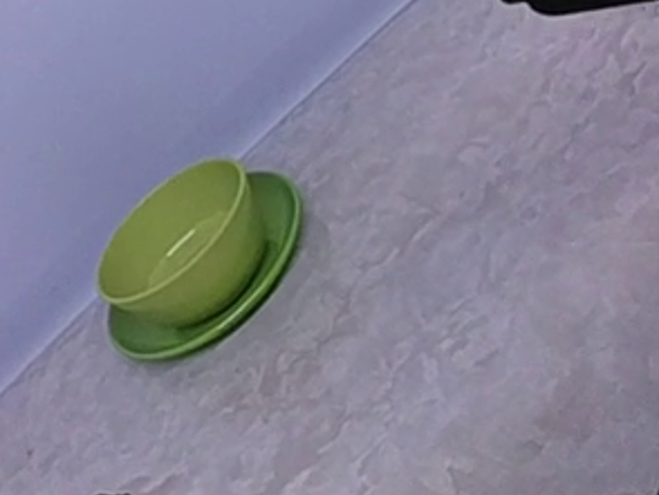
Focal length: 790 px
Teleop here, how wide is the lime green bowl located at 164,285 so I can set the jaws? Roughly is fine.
approx. 10 centimeters
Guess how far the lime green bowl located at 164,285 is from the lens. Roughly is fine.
approx. 40 centimeters
